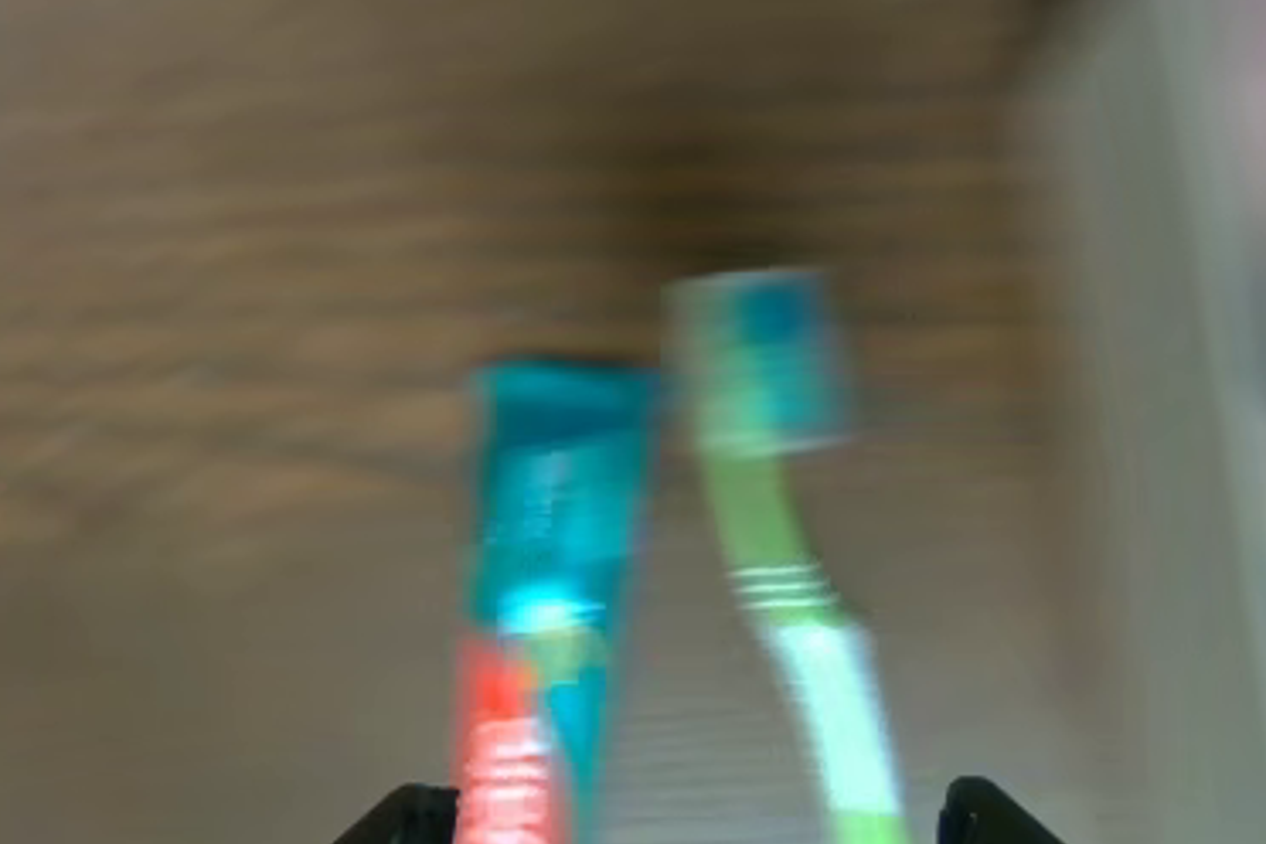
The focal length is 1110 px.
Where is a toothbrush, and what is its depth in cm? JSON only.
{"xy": [753, 331], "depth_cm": 22.6}
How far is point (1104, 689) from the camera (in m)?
0.221
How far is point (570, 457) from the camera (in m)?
0.231
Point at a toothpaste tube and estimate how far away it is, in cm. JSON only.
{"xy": [566, 410], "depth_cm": 23.3}
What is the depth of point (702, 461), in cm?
23.1
